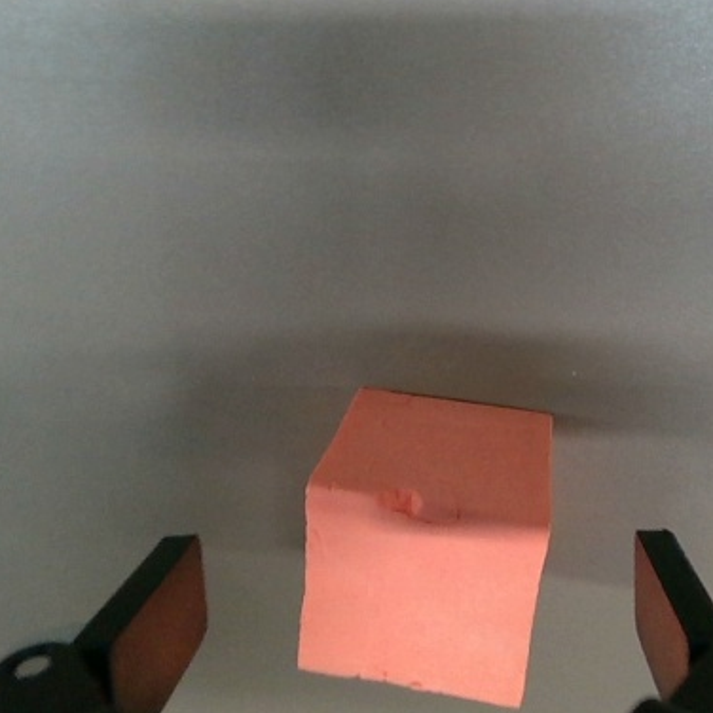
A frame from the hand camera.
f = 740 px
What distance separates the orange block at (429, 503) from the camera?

186 millimeters

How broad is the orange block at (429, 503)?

60 millimeters

